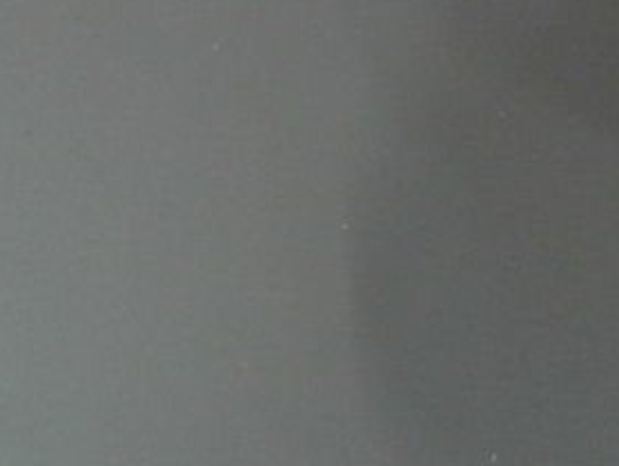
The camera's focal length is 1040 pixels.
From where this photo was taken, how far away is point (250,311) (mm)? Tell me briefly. Point (250,311) is at a depth of 327 mm.
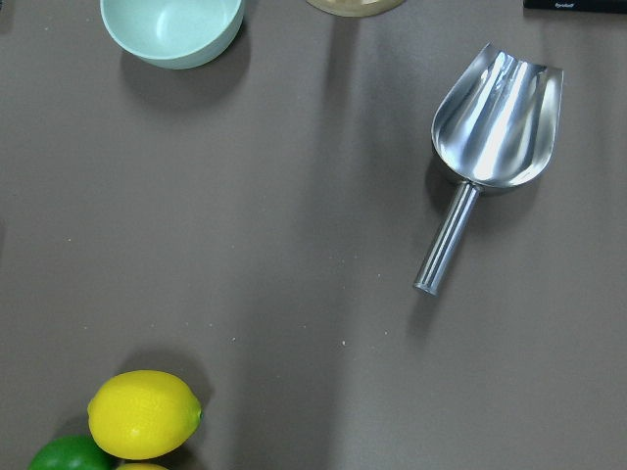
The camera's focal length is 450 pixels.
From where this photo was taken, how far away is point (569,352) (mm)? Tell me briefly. Point (569,352) is at a depth of 373 mm.
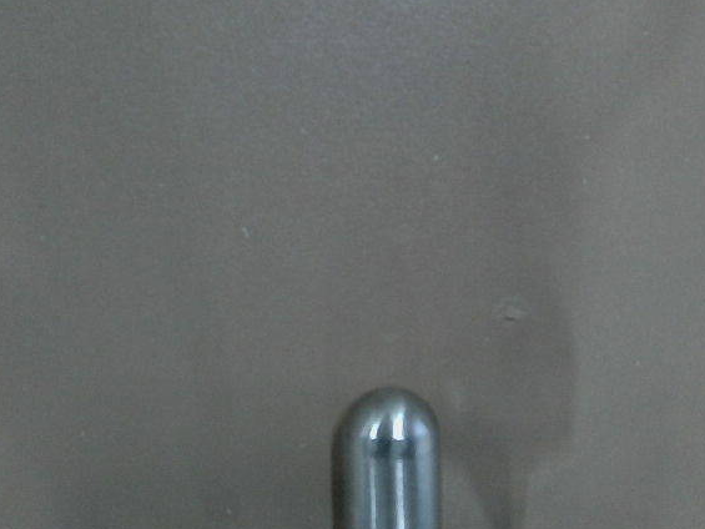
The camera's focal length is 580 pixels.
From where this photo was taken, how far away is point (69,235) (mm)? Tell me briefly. Point (69,235) is at a depth of 144 mm.
